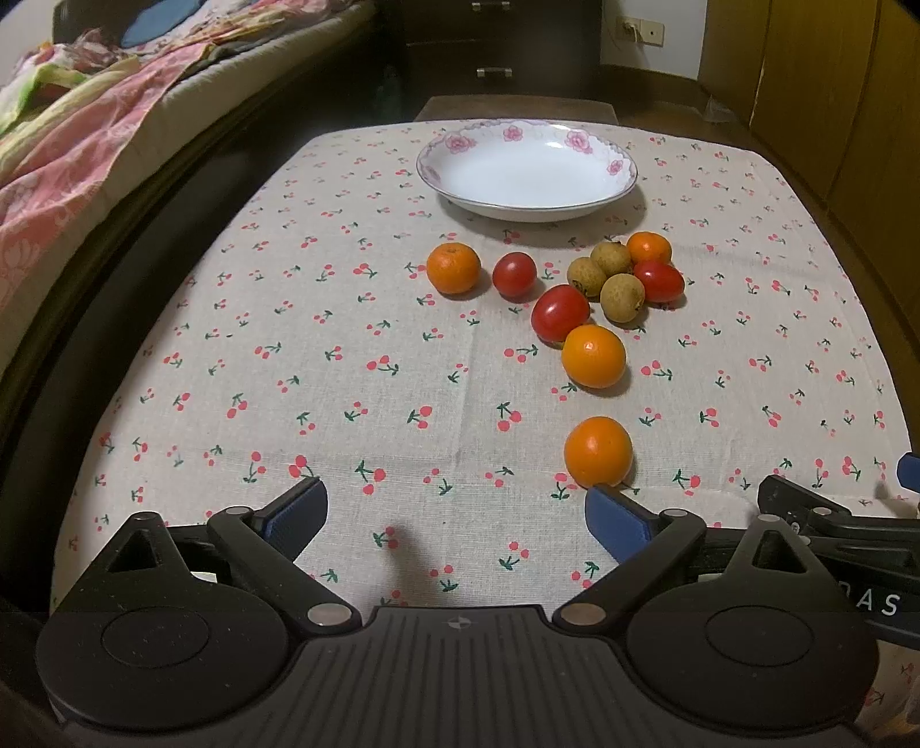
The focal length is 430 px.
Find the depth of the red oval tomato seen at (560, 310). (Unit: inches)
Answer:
Maybe 9.2in.
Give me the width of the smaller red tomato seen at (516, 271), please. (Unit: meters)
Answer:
My estimate is 0.030m.
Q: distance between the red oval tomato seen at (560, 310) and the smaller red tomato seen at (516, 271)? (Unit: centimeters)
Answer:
Looks like 4.4cm.
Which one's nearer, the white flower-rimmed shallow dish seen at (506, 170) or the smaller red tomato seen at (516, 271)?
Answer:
The smaller red tomato is closest.
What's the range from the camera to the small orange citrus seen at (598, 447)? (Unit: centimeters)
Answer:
Depth: 18.1cm.
